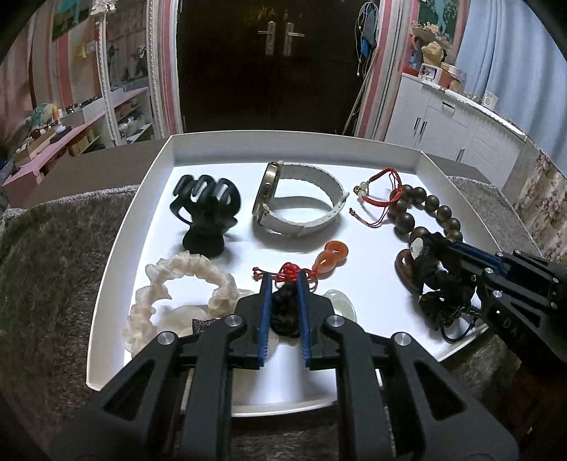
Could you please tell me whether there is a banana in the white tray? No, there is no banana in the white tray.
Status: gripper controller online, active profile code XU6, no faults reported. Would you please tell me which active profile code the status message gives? XU6
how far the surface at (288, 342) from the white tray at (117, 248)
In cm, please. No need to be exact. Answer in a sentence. As the crow flies, the surface at (288, 342) to the white tray at (117, 248) is 12 cm.
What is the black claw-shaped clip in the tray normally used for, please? Holding hair in place
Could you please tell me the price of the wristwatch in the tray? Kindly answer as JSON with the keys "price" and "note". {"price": null, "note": "The price can't be told from the photo."}
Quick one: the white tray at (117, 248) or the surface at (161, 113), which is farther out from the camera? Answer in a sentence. Of the pair the surface at (161, 113) and the white tray at (117, 248), the one farther out is the surface at (161, 113).
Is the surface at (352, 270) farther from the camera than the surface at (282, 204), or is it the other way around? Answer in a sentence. Of the surface at (352, 270) and the surface at (282, 204), the one farther from the camera is the surface at (282, 204).
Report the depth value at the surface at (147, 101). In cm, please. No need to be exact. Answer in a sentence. The distance from the camera to the surface at (147, 101) is 153 cm.
